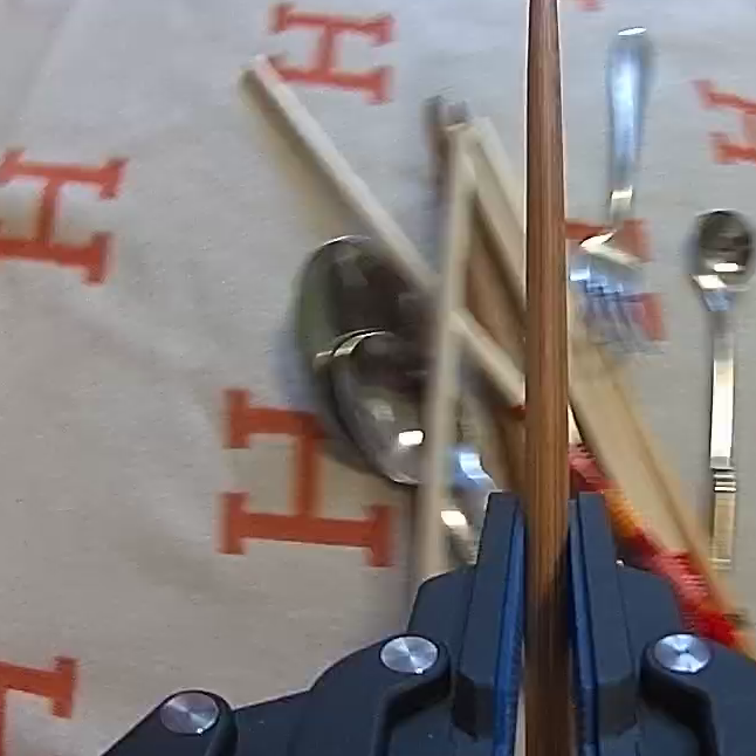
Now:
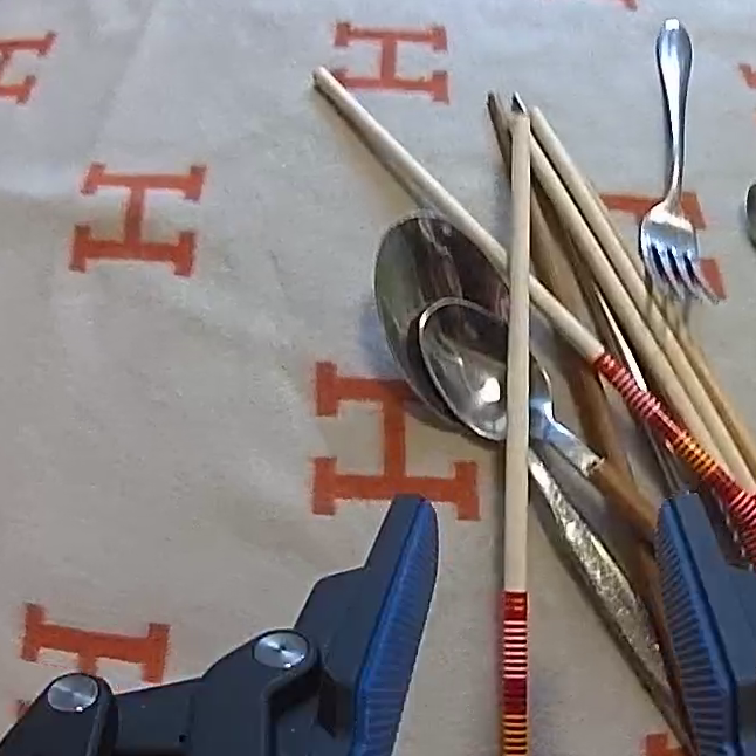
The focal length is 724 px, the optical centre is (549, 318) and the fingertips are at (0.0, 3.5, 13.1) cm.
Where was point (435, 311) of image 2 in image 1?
[357, 343]
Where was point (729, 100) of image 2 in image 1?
[684, 119]
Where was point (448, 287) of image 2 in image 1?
[373, 317]
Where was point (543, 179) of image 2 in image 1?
[482, 196]
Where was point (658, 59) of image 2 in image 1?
[611, 69]
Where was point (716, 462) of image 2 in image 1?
[640, 517]
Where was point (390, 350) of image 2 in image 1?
[307, 380]
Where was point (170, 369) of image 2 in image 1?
[77, 386]
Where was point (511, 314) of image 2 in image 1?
[437, 348]
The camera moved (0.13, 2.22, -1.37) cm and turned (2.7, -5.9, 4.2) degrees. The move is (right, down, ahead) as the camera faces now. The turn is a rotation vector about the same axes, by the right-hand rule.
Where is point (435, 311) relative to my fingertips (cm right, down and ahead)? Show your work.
Match in image 1: (357, 343)
Lens distortion: small
With the camera's turn undone = (357, 343) rotated by (-2.7, 5.9, -4.2) degrees = (438, 387)
Shift in y = 387 - 311 = 76 px
Pixels from centre = 387 - 318 = 69 px
Depth = (focal length · move down - pixels from centre · move ahead) / shift = (724 · 2.22 - 69 · (-1.37)) / 76 = (1607.28 - (-94.53)) / 76 = 1701.81 / 76 = 22.4 cm
Right of the camera = (x - centre x) · depth / focal length = (435 - 549) · 22.4 / 724 = -3.5 cm
Down from the camera = (y - centre y) · depth / focal length = (311 - 318) · 22.4 / 724 = -0.2 cm
Offset = (right, down, depth) - fingertips = (-3.5, -0.2, 22.4) - (0.0, 3.5, 13.1) = (-3.5, -3.7, 9.3) cm
Is that point where the fingertips would close? no
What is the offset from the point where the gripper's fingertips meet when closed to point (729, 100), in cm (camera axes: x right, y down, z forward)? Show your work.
Match in image 1: (684, 119)
Lens distortion: too large to triangulate
Depth by eye ≈ 30.7 cm
Right of the camera ≈ 8.1 cm
Down from the camera ≈ -9.8 cm
Offset = (right, down, depth) - fingertips = (8.1, -9.8, 30.7) - (0.0, 3.5, 13.1) = (8.1, -13.3, 17.6) cm
Is that point where the fingertips would close? no
